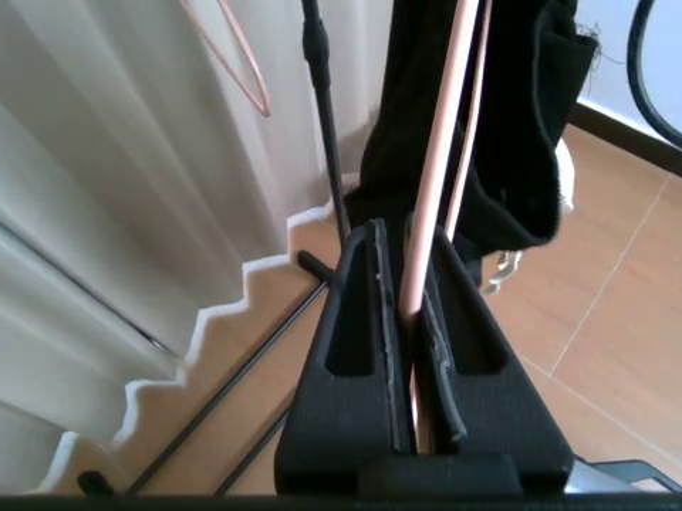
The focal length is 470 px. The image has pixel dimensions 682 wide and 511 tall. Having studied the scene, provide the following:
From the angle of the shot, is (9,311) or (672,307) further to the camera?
(672,307)

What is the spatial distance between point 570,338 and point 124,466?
1.180 metres

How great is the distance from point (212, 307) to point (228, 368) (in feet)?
0.576

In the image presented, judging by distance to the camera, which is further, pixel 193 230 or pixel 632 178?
pixel 632 178

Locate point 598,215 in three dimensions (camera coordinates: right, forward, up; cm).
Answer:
(80.2, 139.5, 12.6)

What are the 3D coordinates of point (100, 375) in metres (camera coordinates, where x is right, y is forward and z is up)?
(-0.530, 1.030, -0.265)

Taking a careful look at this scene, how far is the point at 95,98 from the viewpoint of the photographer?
0.693 meters

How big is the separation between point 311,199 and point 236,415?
2.038ft

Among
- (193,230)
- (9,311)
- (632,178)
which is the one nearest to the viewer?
(9,311)

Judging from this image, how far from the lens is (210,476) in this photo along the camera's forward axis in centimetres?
111.4

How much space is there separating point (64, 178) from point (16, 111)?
0.427 feet

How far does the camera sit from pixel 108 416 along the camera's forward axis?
107.8 cm

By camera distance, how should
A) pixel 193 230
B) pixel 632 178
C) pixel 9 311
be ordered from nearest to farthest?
pixel 9 311
pixel 193 230
pixel 632 178

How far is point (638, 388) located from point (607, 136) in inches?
34.71

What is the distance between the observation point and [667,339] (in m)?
1.161

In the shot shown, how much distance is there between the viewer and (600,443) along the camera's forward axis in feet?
3.446

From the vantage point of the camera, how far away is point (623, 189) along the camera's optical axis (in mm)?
1436

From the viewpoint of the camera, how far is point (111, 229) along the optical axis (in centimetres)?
85.4

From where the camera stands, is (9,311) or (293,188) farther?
(293,188)

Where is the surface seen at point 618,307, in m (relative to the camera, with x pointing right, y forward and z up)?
(0.764, 1.228, -0.143)

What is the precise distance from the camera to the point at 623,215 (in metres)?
1.383

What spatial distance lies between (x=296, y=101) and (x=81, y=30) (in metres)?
0.483

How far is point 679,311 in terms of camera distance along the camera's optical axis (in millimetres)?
1199
